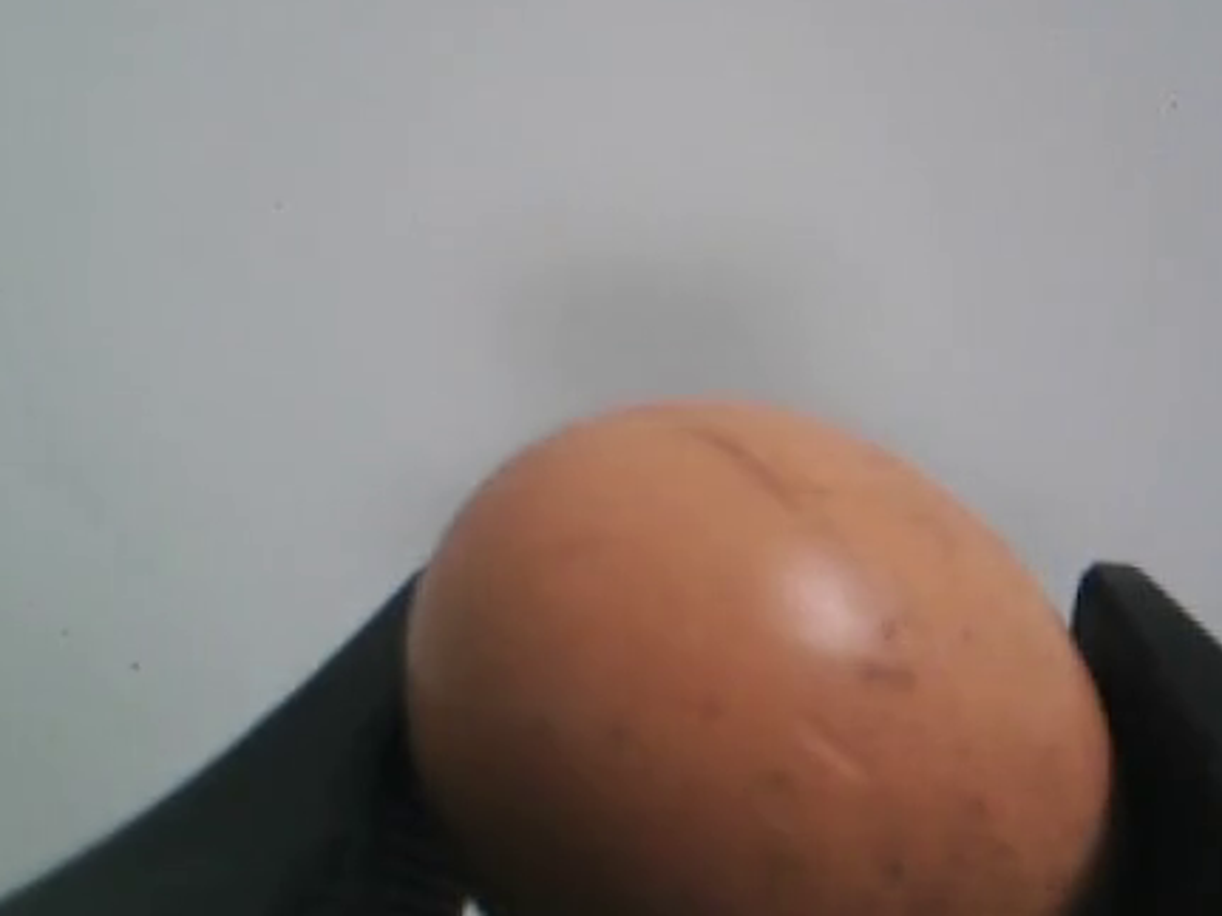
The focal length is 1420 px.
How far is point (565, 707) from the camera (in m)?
0.087
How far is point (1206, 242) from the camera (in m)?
0.313
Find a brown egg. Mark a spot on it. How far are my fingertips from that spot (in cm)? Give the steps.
Where the fingertips would meet: at (789, 692), depth ≈ 12.0 cm
Brown egg: at (758, 733), depth ≈ 8.5 cm
Forward = object depth − fingertip depth = 8.5 − 12.0 = -3.5 cm
Right of the fingertips ≈ -0.2 cm
Down from the fingertips ≈ -0.7 cm
Distance = √(forward² + right² + down²) = √((-3.5)² + (-0.2)² + (-0.7)²) = 3.6 cm
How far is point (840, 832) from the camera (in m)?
0.084
